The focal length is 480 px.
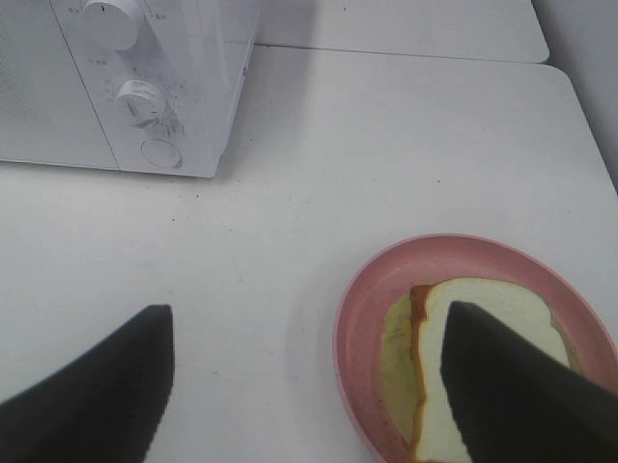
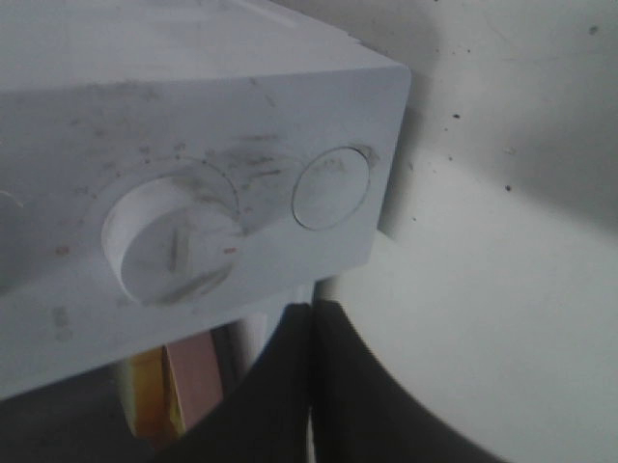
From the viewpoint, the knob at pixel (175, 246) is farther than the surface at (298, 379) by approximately 0.050 m.
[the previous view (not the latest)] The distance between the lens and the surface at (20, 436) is 0.065 m.
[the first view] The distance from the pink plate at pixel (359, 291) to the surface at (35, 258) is 0.283 m.
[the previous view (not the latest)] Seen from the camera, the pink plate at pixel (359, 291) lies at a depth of 0.389 m.
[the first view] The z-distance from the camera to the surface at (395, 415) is 0.337 m.
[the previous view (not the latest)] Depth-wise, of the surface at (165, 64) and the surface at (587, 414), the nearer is the surface at (587, 414).
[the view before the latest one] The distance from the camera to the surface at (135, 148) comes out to 0.440 m.
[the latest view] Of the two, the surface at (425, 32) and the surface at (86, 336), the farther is the surface at (425, 32).
